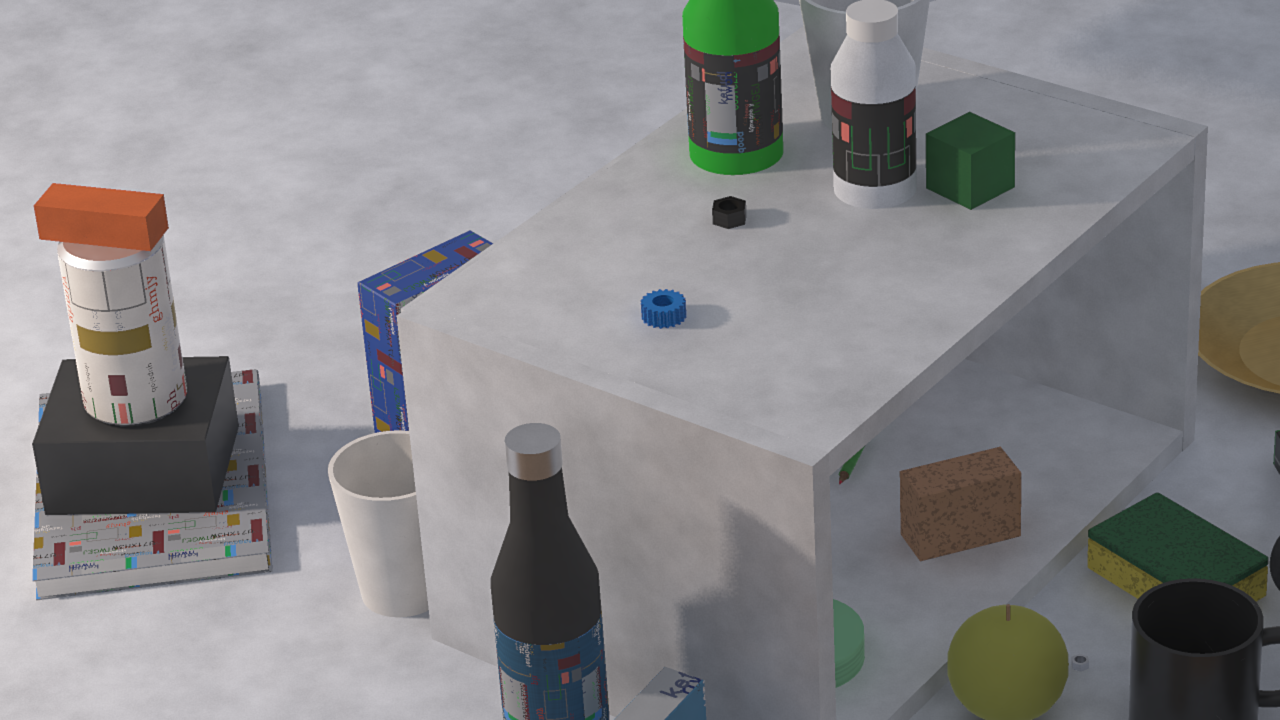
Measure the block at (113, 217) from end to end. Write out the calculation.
Real span ≈ 8.2 cm
Edges: (34, 210), (167, 223)
Apparent span = √((167 − 34)² + (223 − 210)²) = 134 px
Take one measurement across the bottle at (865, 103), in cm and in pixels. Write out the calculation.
Real span ≈ 4.9 cm
Edges: (831, 104), (915, 103)
Apparent span = √((915 − 831)² + (104 − 103)²) = 84 px
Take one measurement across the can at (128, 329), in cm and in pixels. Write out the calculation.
Real span ≈ 6.5 cm
Edges: (72, 338), (176, 322)
Apparent span = √((176 − 72)² + (338 − 322)²) = 105 px
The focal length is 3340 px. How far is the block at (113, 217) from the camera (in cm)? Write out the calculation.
Depth = focal length × real span / apparent span = 3340 × 8.2 / 134 = 204.4 cm
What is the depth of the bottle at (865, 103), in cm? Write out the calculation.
Depth = focal length × real span / apparent span = 3340 × 4.9 / 84 = 194.8 cm
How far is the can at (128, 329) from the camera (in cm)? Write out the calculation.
Depth = focal length × real span / apparent span = 3340 × 6.5 / 105 = 206.8 cm
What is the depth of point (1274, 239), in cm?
236.7
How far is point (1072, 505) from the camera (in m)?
2.08
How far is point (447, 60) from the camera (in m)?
2.67
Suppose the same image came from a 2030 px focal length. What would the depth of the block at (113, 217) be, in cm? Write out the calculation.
Depth = focal length × real span / apparent span = 2030 × 8.2 / 134 = 124.2 cm
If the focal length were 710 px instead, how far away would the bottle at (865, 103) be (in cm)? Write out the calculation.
Depth = focal length × real span / apparent span = 710 × 4.9 / 84 = 41.4 cm
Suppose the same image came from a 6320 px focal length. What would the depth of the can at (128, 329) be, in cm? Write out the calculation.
Depth = focal length × real span / apparent span = 6320 × 6.5 / 105 = 391.2 cm
